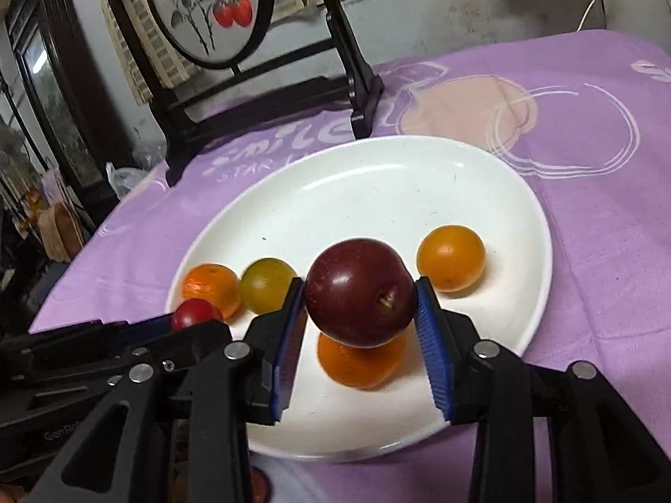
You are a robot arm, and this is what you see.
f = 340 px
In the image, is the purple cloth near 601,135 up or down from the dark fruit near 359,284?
up
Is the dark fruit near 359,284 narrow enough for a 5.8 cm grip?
yep
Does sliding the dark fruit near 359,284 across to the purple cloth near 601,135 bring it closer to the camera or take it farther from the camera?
farther
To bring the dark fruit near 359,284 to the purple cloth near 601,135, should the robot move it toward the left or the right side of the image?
right
